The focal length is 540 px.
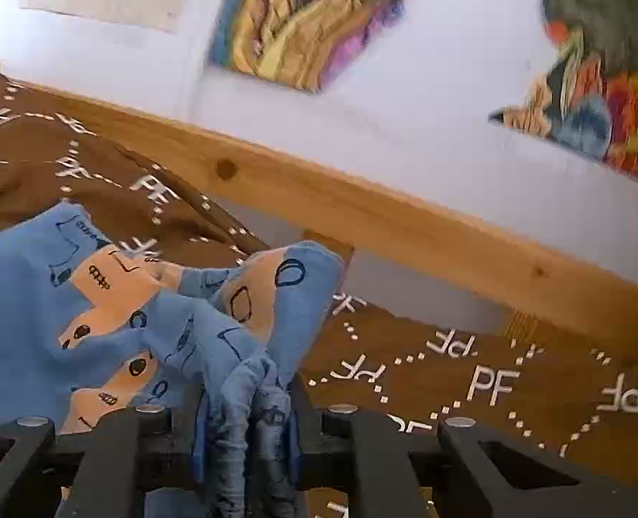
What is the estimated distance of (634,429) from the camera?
11.40 inches

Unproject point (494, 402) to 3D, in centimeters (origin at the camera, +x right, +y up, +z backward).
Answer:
(12.2, -9.7, -34.9)

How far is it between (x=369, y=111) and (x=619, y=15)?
10.49 inches

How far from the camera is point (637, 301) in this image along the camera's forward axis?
0.388m

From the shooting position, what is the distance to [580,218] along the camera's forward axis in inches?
18.04

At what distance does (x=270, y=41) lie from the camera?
50.8cm

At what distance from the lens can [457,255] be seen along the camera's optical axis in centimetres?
43.0

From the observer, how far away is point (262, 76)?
20.36 inches

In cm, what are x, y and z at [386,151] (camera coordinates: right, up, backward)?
(6.4, 10.1, -49.9)

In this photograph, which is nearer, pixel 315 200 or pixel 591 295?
pixel 591 295

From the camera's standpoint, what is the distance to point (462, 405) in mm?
352

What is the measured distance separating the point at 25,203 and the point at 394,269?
0.993ft

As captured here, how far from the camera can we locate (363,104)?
49.7 centimetres

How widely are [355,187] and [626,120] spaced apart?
0.267 meters

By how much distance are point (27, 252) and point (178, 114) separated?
359mm

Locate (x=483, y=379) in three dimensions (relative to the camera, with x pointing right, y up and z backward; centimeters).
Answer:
(11.7, -8.4, -36.1)

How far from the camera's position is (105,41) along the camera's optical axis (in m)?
0.559

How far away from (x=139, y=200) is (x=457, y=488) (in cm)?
38.9

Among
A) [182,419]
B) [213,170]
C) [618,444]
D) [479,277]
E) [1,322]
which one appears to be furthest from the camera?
[213,170]

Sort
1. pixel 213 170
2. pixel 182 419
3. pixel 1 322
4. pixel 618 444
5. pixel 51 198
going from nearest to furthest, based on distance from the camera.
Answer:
pixel 182 419, pixel 1 322, pixel 618 444, pixel 51 198, pixel 213 170

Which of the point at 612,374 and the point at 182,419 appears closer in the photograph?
the point at 182,419

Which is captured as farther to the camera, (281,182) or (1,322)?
(281,182)

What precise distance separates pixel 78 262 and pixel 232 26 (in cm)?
36.9
